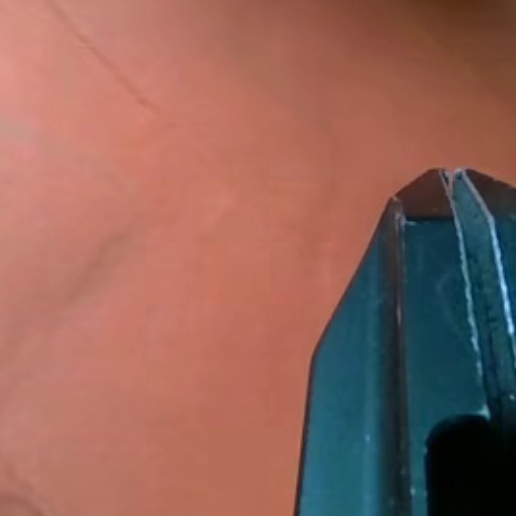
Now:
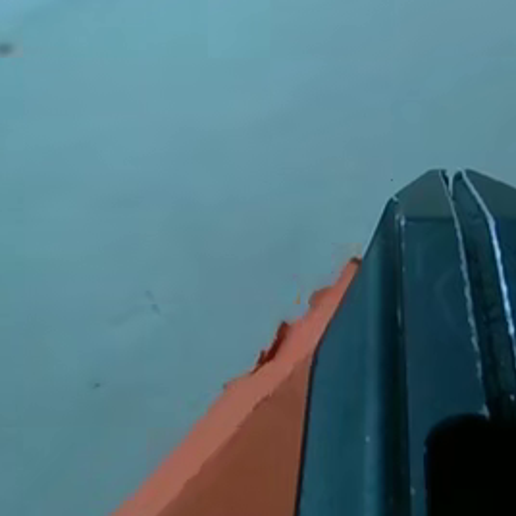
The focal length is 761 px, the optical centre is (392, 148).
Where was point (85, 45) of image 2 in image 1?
out of view
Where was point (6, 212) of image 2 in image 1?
out of view
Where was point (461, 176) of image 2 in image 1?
on the gripper
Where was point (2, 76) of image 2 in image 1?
out of view
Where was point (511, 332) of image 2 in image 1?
on the gripper
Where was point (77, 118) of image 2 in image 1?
out of view
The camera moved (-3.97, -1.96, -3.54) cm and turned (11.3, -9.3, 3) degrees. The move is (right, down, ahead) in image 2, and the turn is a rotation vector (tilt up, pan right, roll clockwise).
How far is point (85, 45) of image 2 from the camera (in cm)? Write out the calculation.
Same point in image 1: out of view, so can't triangulate
Estimated depth ≈ 17.4 cm
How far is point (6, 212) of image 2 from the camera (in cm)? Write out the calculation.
Same point in image 1: out of view, so can't triangulate
Estimated depth ≈ 13.9 cm
